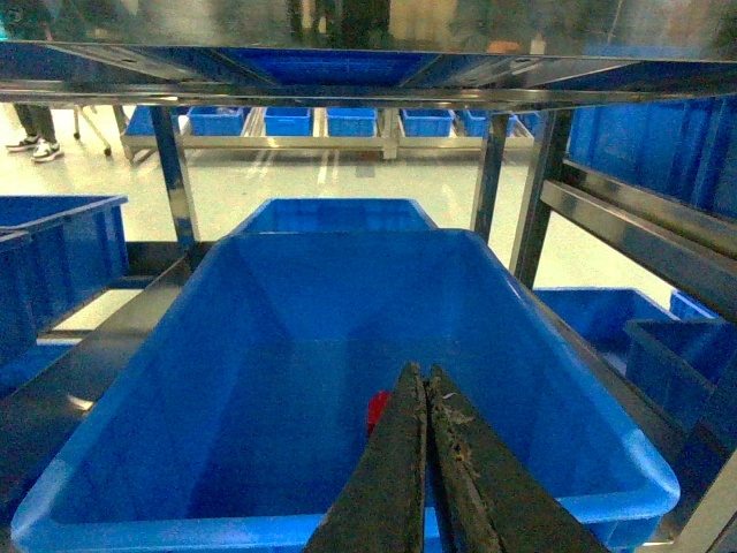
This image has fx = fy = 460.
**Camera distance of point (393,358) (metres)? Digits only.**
0.632

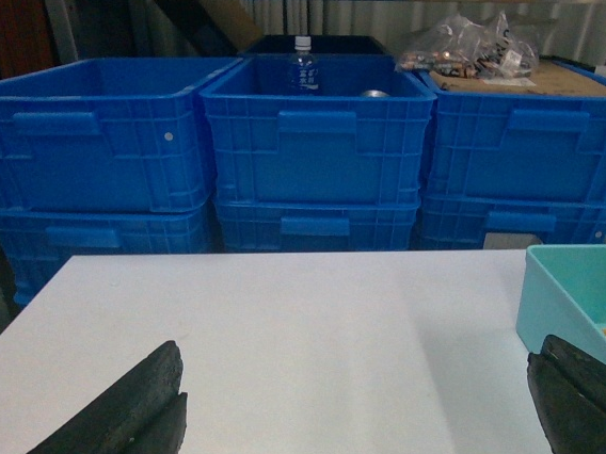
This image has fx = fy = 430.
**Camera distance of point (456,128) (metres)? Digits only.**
0.611

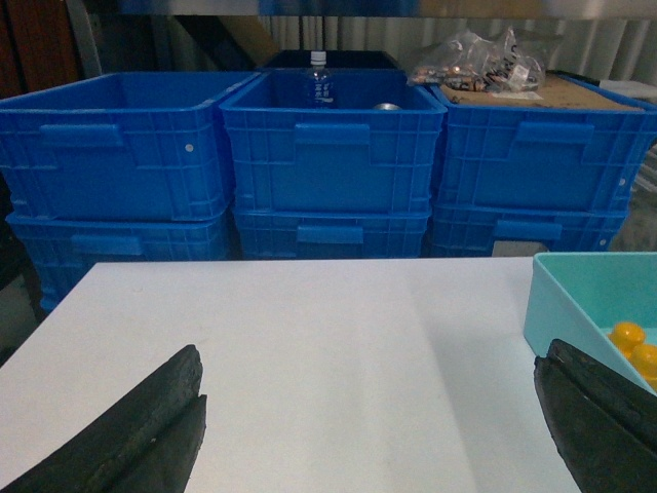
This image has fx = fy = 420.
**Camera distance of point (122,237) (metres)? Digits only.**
0.601

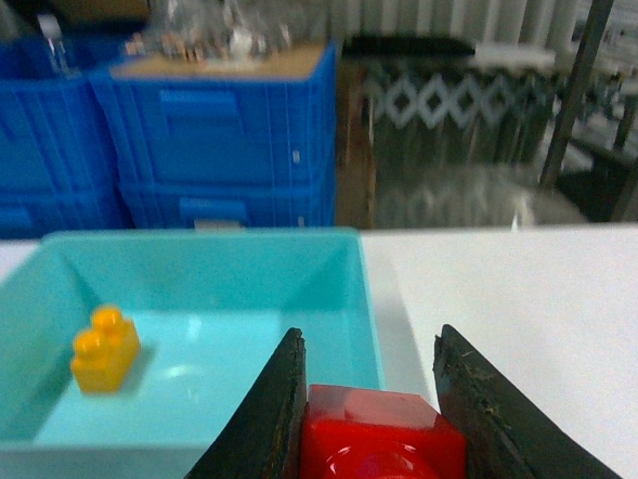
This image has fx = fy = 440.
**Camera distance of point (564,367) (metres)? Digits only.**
0.418

